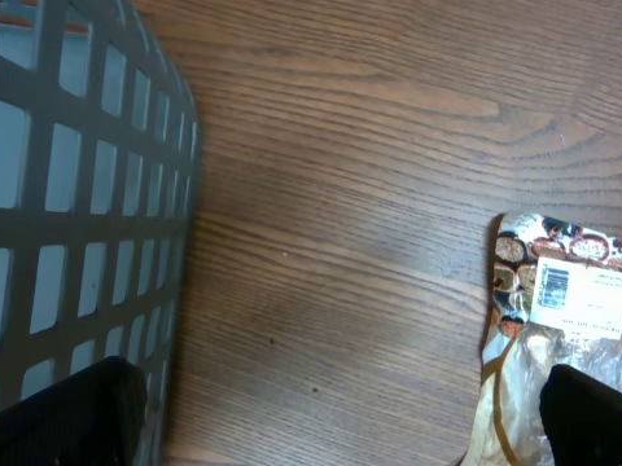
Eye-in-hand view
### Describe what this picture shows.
A grey plastic basket with rectangular holes and a partly clear package with a barcode label sit on a brown wood-grain surface, with black gripper tips at the lower corners.

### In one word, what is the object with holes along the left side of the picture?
Basket

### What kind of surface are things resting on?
A brown wood-grain surface

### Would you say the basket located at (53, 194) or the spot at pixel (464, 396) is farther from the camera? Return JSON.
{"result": "spot at pixel (464, 396)"}

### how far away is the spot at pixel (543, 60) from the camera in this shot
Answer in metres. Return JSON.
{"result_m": 0.276}

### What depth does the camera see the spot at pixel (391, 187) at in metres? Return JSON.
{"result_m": 0.287}

